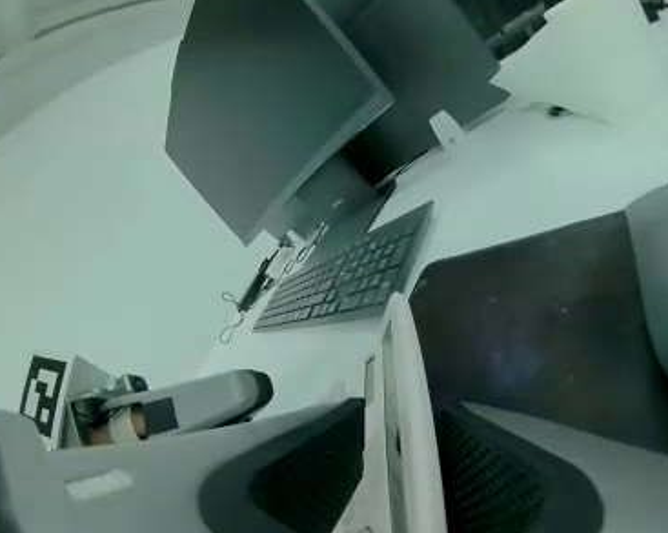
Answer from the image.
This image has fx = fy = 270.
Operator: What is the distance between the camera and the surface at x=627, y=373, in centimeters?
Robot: 5.6
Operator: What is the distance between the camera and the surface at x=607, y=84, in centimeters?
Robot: 12.1
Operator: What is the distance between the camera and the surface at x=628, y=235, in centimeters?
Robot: 8.1
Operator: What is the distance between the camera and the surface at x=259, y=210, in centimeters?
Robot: 54.2
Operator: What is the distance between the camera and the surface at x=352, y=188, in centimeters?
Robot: 48.7
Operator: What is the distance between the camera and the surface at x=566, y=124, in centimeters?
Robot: 18.3
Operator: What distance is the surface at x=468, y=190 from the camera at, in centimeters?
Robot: 25.1
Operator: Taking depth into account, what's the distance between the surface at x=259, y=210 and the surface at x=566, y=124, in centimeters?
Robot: 50.7
